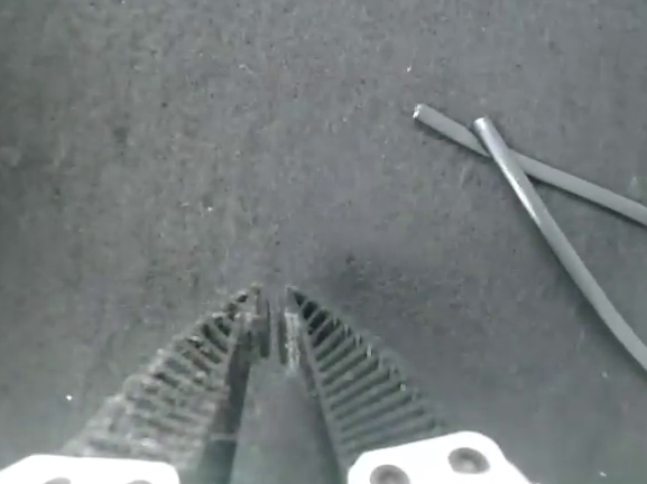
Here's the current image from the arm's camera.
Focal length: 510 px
the surface at column 262, row 7 camera range (centimeters) = 15.0
sensor-to-surface at column 200, row 168 distance (centimeters) = 15.0
the surface at column 166, row 136 camera depth (centimeters) = 14.9
the surface at column 228, row 119 distance to camera (centimeters) = 15.0
camera depth of the surface at column 167, row 249 (centimeters) = 15.0
